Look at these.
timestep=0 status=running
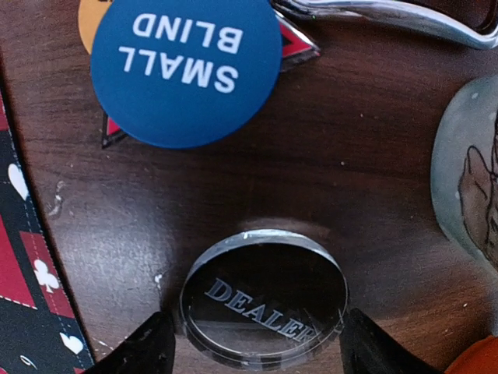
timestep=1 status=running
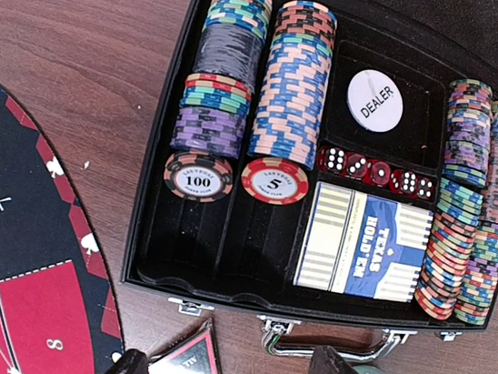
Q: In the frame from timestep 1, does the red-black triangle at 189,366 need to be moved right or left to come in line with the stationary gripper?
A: right
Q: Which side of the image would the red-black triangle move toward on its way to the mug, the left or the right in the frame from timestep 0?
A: right
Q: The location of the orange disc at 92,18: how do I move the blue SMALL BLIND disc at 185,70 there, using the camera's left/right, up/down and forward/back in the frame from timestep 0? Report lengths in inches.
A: left 1.2, up 0.8, back 0.0
